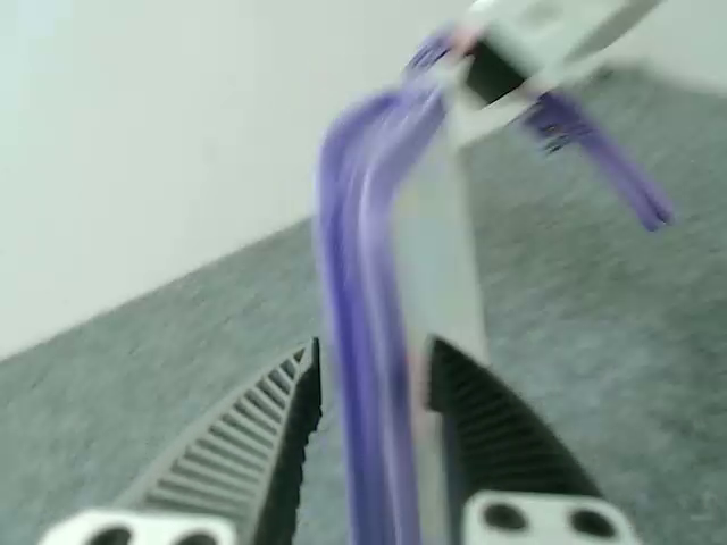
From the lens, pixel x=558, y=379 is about 33 cm away.
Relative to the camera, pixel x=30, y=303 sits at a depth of 43 cm.
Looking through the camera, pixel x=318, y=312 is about 42 cm away.
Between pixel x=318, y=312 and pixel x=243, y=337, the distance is 6 cm.
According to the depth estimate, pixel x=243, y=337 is 41 cm from the camera.
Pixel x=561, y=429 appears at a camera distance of 30 cm.
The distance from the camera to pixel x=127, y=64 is 39 cm.
